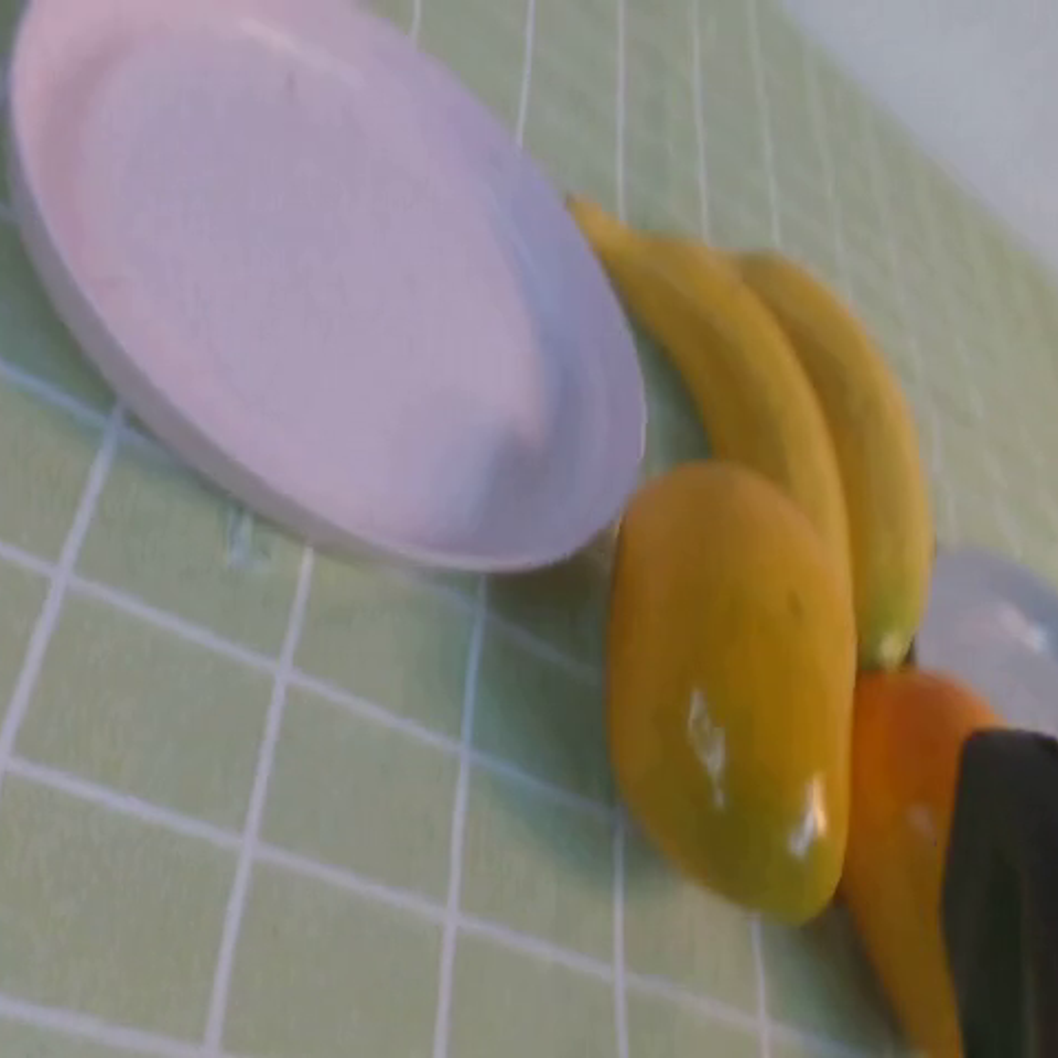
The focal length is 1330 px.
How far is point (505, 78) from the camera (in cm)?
48.2
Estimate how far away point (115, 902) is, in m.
0.23
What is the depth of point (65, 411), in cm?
27.0
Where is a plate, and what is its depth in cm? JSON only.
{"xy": [305, 254], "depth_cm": 34.4}
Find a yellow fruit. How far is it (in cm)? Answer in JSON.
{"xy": [730, 644], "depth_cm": 30.4}
